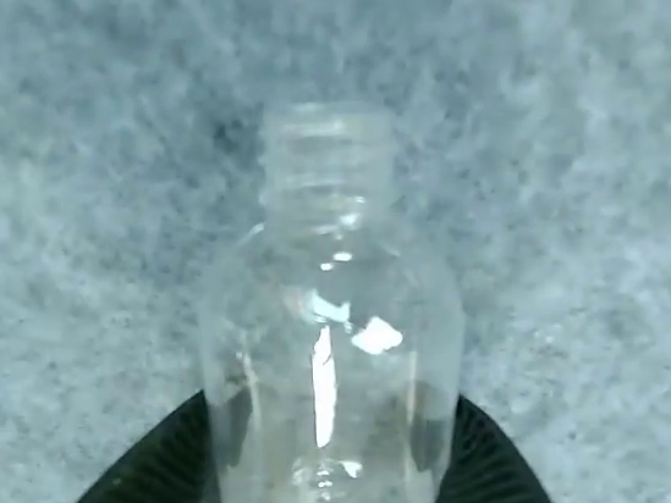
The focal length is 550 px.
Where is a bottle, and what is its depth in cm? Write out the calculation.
Position in the image: (331, 314)
Edge pixels: (201, 344), (462, 344)
Span in pixels = 462 - 201 = 261 px
Physical span ≈ 5.3 cm
Distance = focal length · physical span / span in pixels = 550 · 5.3 / 261 = 11.2 cm
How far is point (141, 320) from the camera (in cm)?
11.7
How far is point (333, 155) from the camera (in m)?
0.096
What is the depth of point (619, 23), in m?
0.083
